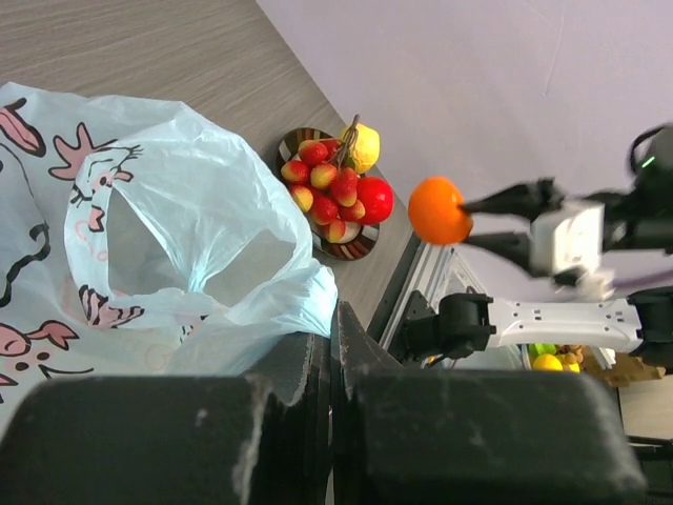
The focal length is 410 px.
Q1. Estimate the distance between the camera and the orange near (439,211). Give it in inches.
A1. 17.9 in

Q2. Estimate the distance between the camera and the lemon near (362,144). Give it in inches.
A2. 25.1 in

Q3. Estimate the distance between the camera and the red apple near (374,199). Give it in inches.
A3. 24.5 in

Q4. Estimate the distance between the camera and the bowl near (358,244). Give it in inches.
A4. 25.8 in

